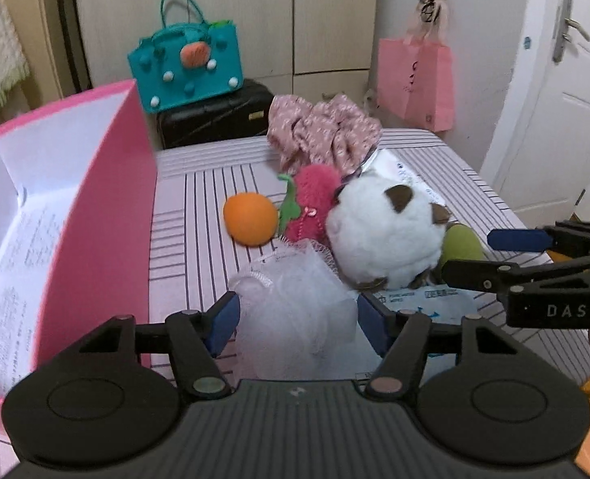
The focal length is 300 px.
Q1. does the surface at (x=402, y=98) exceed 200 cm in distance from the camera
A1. No.

